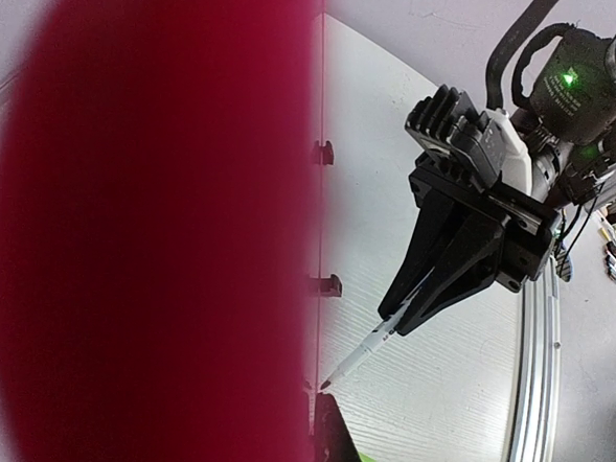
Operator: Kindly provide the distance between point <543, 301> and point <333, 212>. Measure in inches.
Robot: Approximately 14.8 in
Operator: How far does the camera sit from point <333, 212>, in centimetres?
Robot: Approximately 38.2 cm
